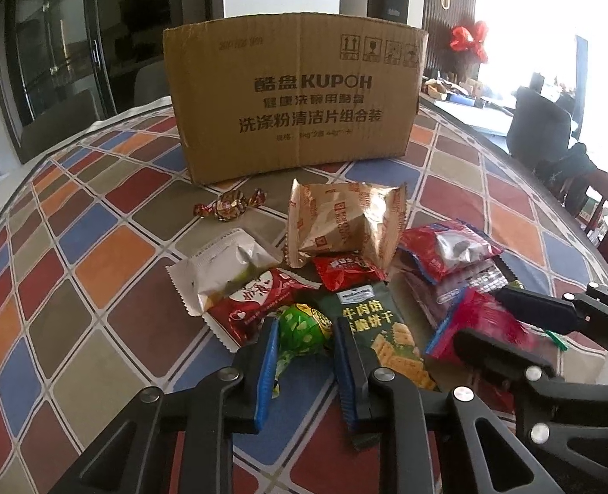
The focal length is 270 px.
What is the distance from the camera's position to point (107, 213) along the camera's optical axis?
22.1 centimetres

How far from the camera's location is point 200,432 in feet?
0.167

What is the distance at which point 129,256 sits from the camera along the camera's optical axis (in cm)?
18.0

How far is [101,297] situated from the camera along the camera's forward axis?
0.502ft

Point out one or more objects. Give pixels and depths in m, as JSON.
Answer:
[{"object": "white packet", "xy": [222, 267], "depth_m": 0.143}, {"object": "green wrapped candy", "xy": [304, 331], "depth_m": 0.113}, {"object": "twisted candy", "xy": [229, 206], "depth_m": 0.193}, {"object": "gold biscuit bag", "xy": [347, 228], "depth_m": 0.153}, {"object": "cardboard box", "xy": [296, 94], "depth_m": 0.194}]

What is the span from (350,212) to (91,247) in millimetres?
228

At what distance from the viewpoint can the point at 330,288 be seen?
14.7 centimetres

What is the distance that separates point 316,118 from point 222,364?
0.672ft

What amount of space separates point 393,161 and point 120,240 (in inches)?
11.34

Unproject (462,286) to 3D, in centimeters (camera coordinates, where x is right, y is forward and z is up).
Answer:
(10.4, 15.1, -2.5)

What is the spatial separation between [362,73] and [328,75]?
0.104 feet

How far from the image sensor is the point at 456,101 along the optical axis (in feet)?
6.108

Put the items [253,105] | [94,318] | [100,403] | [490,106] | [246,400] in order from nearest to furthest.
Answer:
[246,400]
[100,403]
[94,318]
[253,105]
[490,106]

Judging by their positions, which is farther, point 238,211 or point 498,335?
point 238,211

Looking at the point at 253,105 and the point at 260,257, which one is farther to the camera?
the point at 253,105

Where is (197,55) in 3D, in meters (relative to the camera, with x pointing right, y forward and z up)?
(-0.078, 0.146, 0.142)

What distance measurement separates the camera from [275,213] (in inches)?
8.28

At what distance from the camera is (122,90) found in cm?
226.1
